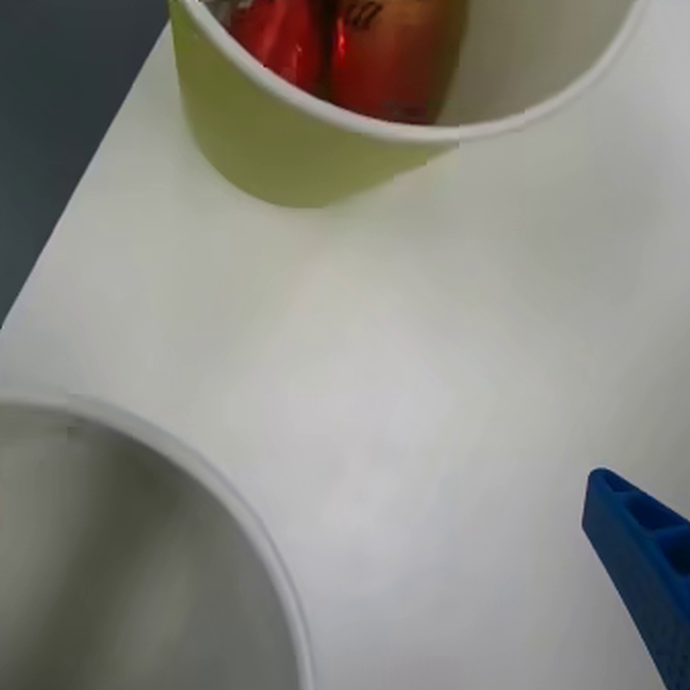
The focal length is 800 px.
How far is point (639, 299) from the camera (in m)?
0.558
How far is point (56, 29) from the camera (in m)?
1.310
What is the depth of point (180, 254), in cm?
50.4
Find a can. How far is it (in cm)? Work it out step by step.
Location: (399, 7)
Opposite edges: (336, 14), (462, 27)
Size in pixels = √((462 - 336)² + (27 - 14)²) = 127 px
Physical size ≈ 7.1 cm
Distance = focal length × physical size / size in pixels = 800 × 7.1 / 127 = 44.7 cm
